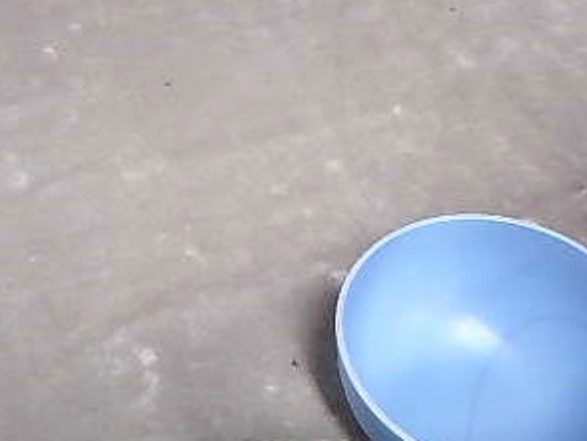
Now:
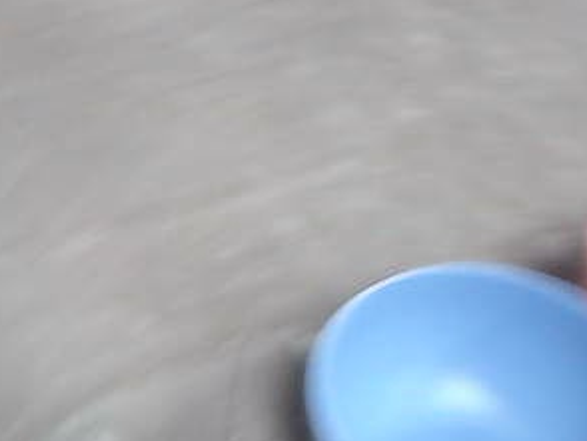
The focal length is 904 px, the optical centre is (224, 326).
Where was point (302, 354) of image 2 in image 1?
[336, 286]
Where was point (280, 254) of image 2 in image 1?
[326, 194]
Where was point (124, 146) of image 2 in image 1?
[190, 81]
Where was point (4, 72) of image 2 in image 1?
[84, 3]
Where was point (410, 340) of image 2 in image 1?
[433, 282]
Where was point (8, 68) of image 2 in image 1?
out of view
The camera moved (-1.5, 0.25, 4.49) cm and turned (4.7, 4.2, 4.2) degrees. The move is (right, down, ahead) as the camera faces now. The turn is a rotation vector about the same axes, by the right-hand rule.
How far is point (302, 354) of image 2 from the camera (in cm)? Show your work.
Same point in image 1: (336, 286)
Lens distortion: small
Corrected for the turn = (336, 286) rotated by (-4.7, -4.2, -4.2) degrees = (269, 355)
Disparity in x = 269 − 302 = -33 px
Pixels from centre = 269 − 224 = 45 px
Depth = (focal length × move right − pixels from centre × move ahead) / disparity = (904 × (-1.5) − 45 × 4.49) / (-33) = (-1356 − 202.05) / (-33) = -1558.05 / (-33) = 47.2 cm
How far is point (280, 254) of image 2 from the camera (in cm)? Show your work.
Same point in image 1: (326, 194)
Lens distortion: small
Corrected for the turn = (326, 194) rotated by (-4.7, -4.2, -4.2) degrees = (252, 265)
Disparity in x = 252 − 280 = -28 px
Pixels from centre = 252 − 224 = 28 px
Depth = (focal length × move right − pixels from centre × move ahead) / disparity = (904 × (-1.5) − 28 × 4.49) / (-28) = (-1356 − 125.72) / (-28) = -1481.72 / (-28) = 52.9 cm
